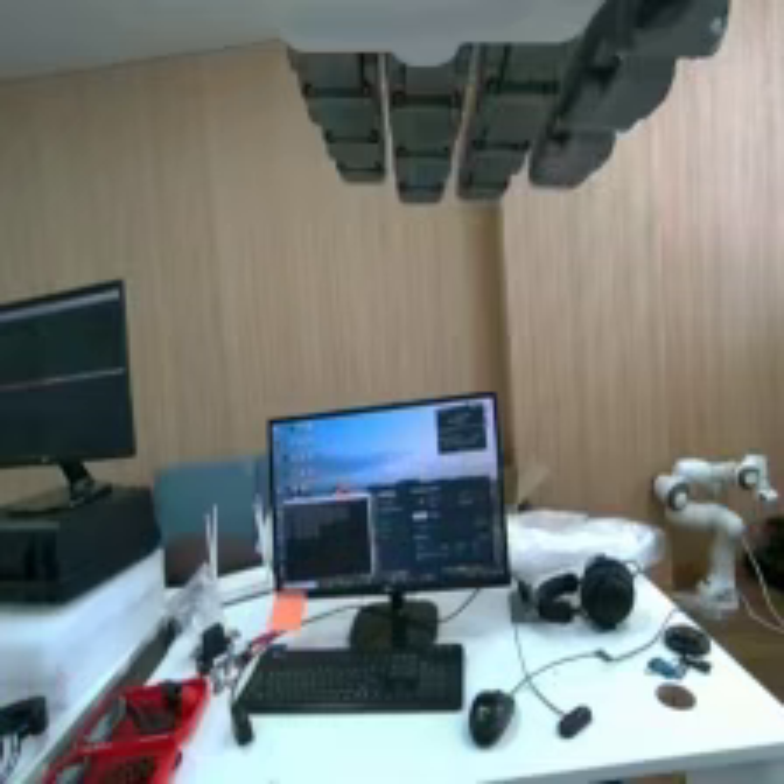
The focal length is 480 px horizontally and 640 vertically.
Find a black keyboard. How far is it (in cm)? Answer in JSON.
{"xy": [428, 680], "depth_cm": 91.5}
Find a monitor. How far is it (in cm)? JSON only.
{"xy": [397, 498], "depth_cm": 109.8}
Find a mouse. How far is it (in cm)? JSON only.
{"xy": [491, 712], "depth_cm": 79.5}
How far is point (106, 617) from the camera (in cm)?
112.0
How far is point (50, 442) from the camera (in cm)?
120.8
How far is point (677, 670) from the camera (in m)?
0.880
